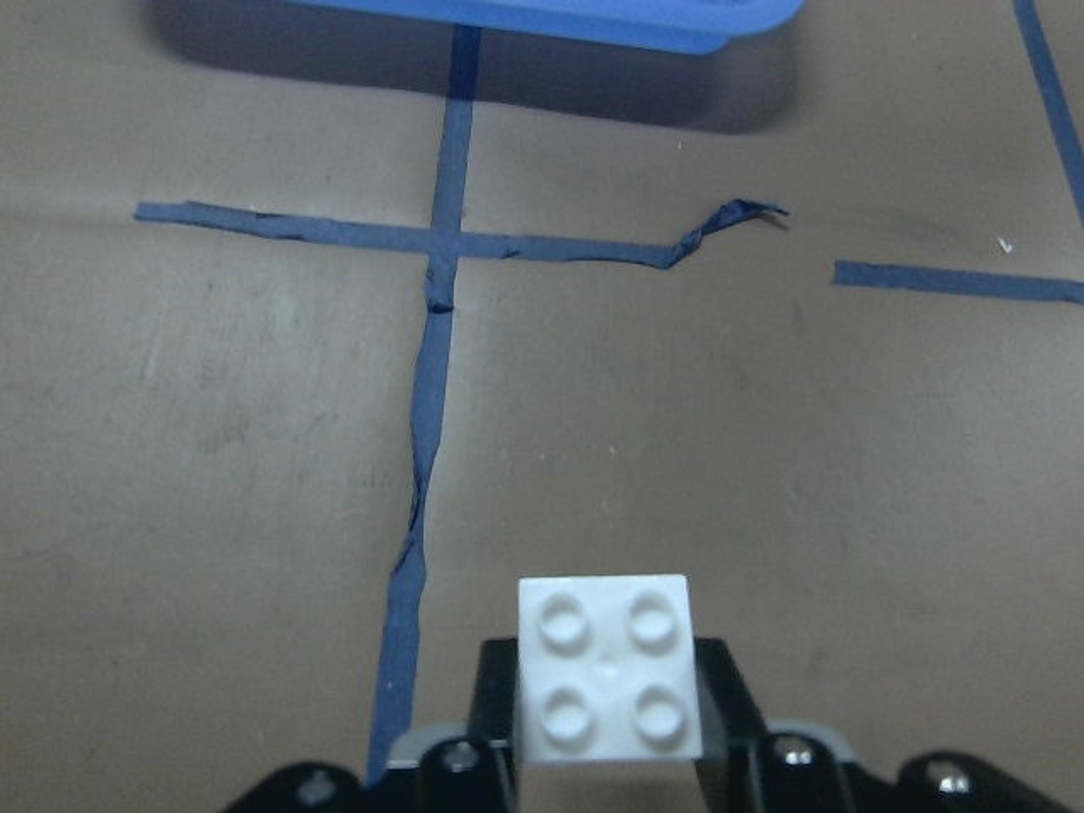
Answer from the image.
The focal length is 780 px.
To fit around the block at (607,668), the fingers should spread 30 millimetres.
The distance from the camera to the block at (607,668) is 137 millimetres.
